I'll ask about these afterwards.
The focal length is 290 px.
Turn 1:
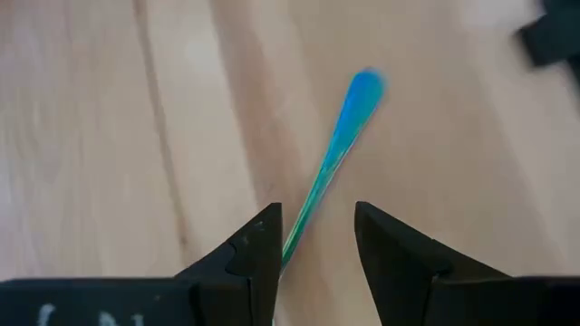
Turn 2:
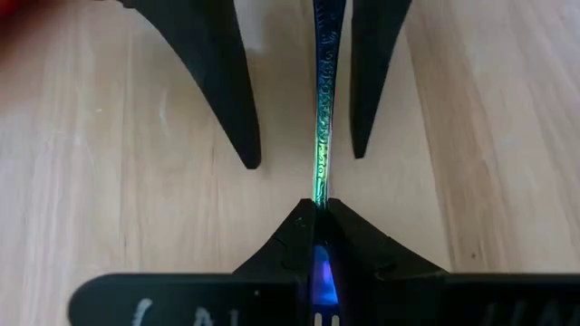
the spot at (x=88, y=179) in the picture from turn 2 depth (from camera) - 14.1 centimeters
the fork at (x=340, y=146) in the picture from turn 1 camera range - 16.7 centimeters
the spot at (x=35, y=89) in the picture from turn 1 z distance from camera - 18.4 centimeters
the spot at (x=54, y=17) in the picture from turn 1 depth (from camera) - 19.1 centimeters
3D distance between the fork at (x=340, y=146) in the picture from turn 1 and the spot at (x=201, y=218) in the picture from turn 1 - 8.8 centimeters
